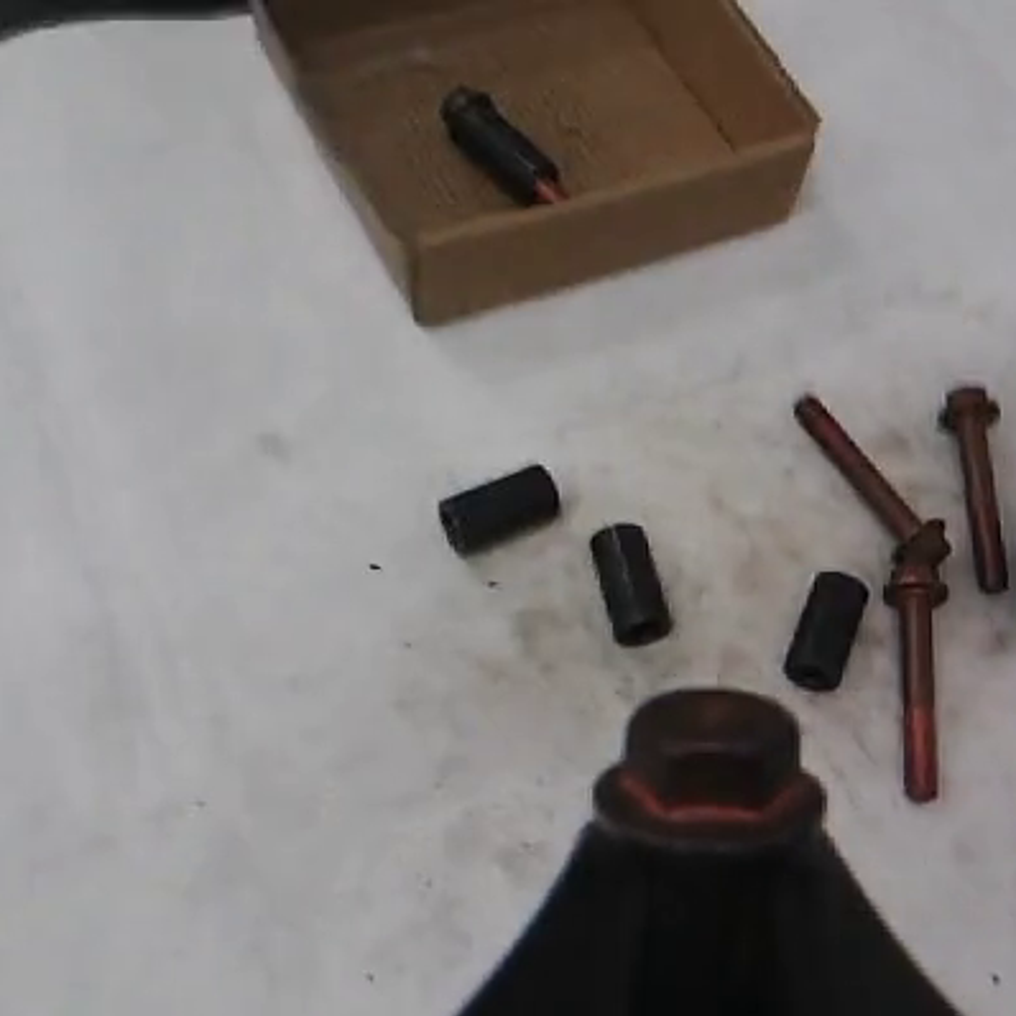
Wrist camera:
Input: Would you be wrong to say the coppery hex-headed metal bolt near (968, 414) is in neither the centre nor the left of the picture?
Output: No.
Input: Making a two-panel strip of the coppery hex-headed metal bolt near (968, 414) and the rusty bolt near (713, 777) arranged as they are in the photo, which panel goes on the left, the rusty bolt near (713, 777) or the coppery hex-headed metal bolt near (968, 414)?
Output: The rusty bolt.
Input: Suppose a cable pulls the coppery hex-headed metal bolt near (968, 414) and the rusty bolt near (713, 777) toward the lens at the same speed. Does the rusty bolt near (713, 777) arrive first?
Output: Yes.
